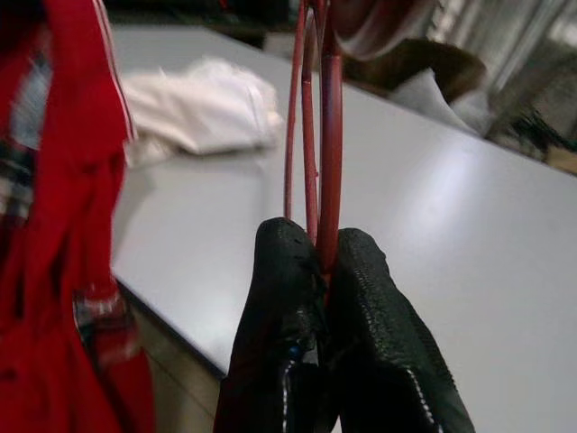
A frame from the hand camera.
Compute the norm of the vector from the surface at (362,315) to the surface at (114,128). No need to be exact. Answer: approx 23 cm
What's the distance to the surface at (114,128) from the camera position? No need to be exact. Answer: Estimated at 24 cm.
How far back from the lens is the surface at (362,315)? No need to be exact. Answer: I'd say 6 cm.
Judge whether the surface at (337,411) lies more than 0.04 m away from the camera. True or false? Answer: true
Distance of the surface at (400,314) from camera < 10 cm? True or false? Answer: true
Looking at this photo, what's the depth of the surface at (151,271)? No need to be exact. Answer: That's 24 cm.
